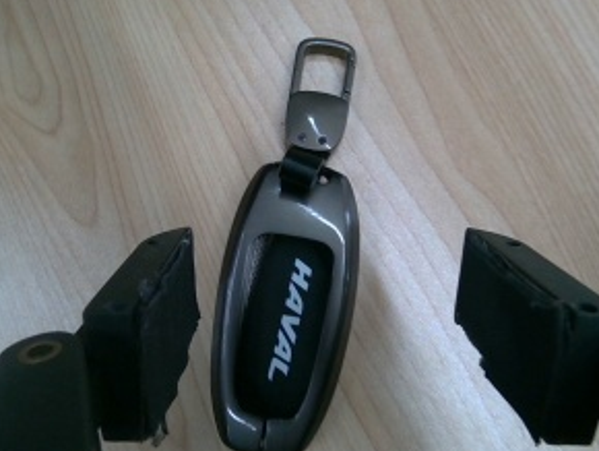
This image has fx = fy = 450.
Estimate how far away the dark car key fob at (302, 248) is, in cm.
13.4
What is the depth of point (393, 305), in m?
0.15
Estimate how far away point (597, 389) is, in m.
0.07
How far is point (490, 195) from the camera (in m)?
0.15
